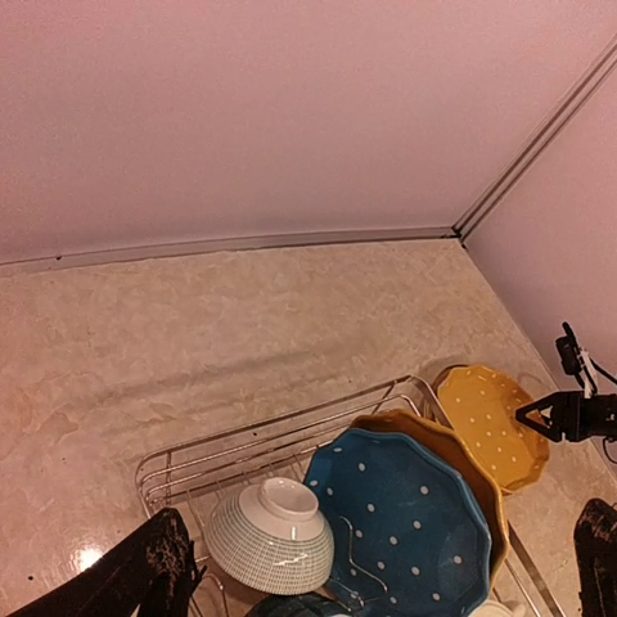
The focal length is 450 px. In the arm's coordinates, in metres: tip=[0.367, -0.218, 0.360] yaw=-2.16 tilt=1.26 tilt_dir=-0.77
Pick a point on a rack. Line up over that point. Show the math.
Rack: at (187, 476)
Going straight down, the gripper lands at: (187, 607)
Offset right in the picture ≈ -0.019 m
Offset up in the picture ≈ 0.128 m
Picture right, in the arm's axes = (cos(yaw), sin(yaw)) = (cos(-2.16), sin(-2.16)) = (-0.556, -0.831)
Picture up, in the arm's axes = (-sin(yaw), cos(yaw)) = (0.831, -0.556)
Move = offset right * picture right + offset up * picture up = -0.019 * (-0.556, -0.831) + 0.128 * (0.831, -0.556) = (0.117, -0.055) m
New position = tip + move = (0.367, -0.218) + (0.117, -0.055) = (0.484, -0.273) m
Length of the move = sqrt(0.117^2 + (-0.055)^2) = 0.129 m
Already lined up (within 0.02 m)? 0.129 >= 0.02, so no
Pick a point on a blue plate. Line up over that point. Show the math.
Blue plate: at (406, 517)
Going straight down, the gripper lands at: (187, 607)
Offset right in the picture ≈ 0.146 m
Offset up in the picture ≈ 0.084 m
Picture right, in the arm's axes = (cos(yaw), sin(yaw)) = (cos(-2.16), sin(-2.16)) = (-0.556, -0.831)
Picture up, in the arm's axes = (-sin(yaw), cos(yaw)) = (0.831, -0.556)
Move = offset right * picture right + offset up * picture up = 0.146 * (-0.556, -0.831) + 0.084 * (0.831, -0.556) = (-0.011, -0.168) m
New position = tip + move = (0.367, -0.218) + (-0.011, -0.168) = (0.356, -0.386) m
Length of the move = sqrt((-0.011)^2 + (-0.168)^2) = 0.168 m
Already lined up (within 0.02 m)? 0.168 >= 0.02, so no
